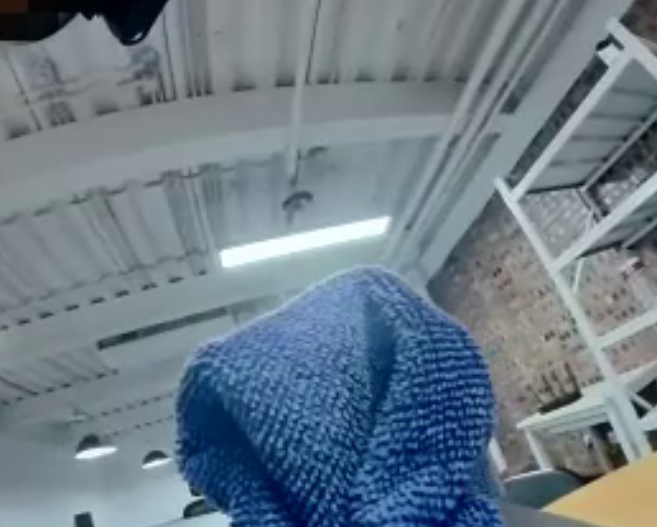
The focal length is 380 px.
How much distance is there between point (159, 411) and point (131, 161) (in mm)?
4117

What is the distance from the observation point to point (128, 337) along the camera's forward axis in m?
3.588

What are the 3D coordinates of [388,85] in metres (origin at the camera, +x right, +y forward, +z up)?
(0.360, 2.361, 1.152)

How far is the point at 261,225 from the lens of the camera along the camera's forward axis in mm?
3287

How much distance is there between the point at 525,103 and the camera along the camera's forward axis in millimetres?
2318

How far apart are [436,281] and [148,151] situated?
114.64 inches

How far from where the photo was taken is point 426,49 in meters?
2.256

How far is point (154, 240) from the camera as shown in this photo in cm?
297.5

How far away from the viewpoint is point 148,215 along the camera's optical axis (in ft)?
8.926

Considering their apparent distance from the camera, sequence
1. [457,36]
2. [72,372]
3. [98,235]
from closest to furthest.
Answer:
[457,36], [98,235], [72,372]

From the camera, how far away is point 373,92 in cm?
229.5

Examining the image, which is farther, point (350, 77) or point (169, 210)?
point (169, 210)

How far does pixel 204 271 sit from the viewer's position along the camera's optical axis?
360.9 centimetres

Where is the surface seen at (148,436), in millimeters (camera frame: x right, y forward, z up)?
(-2467, 4697, -2251)

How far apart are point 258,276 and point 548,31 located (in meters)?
2.995

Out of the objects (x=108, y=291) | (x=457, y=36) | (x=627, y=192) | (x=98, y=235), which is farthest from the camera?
(x=108, y=291)

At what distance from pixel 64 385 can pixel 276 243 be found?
3.914 metres

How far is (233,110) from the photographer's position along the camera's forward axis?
6.680ft

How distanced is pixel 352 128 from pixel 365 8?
665mm

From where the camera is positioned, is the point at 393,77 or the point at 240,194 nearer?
the point at 393,77

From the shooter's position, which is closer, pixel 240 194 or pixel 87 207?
pixel 87 207

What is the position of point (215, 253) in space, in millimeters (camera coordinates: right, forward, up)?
(-1003, 3400, 98)

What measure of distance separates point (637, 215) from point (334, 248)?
2721mm
